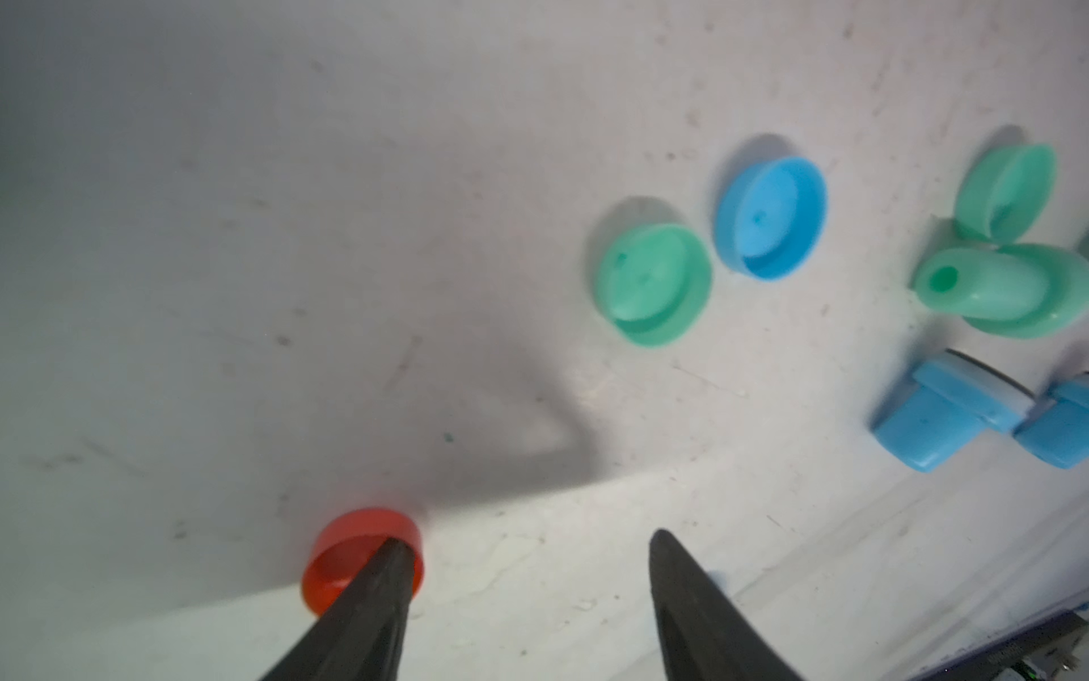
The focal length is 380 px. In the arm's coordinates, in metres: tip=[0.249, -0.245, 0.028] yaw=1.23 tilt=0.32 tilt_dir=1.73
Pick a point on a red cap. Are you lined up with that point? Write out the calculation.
Red cap: at (349, 540)
Spot straight below the gripper: (523, 514)
Error right in the image ≈ -0.043 m
Error up in the image ≈ 0.007 m, ignoring height (the point only appears below the landing spot because of the viewpoint)
Image right, in the arm's axes = (cos(yaw), sin(yaw)) = (cos(1.23), sin(1.23)) = (0.334, 0.942)
Image up, in the arm's axes = (-sin(yaw), cos(yaw)) = (-0.942, 0.334)
Move = error right × image right + error up × image up = -0.043 × (0.334, 0.942) + 0.007 × (-0.942, 0.334) = (-0.021, -0.038) m
New position = tip + move = (0.249, -0.245) + (-0.021, -0.038) = (0.228, -0.283) m
Distance to move = √((-0.021)² + (-0.038)²) = 0.043 m
Lined up (within 0.02 m)? 0.043 ≥ 0.02, so no
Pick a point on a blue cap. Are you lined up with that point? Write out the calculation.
Blue cap: at (769, 221)
Spot straight below the gripper: (523, 514)
Error right in the image ≈ 0.063 m
Error up in the image ≈ 0.073 m
Image right, in the arm's axes = (cos(yaw), sin(yaw)) = (cos(1.23), sin(1.23)) = (0.334, 0.942)
Image up, in the arm's axes = (-sin(yaw), cos(yaw)) = (-0.942, 0.334)
Move = error right × image right + error up × image up = 0.063 × (0.334, 0.942) + 0.073 × (-0.942, 0.334) = (-0.048, 0.084) m
New position = tip + move = (0.249, -0.245) + (-0.048, 0.084) = (0.201, -0.161) m
Distance to move = √((-0.048)² + 0.084²) = 0.097 m
Lined up (within 0.02 m)? 0.097 ≥ 0.02, so no
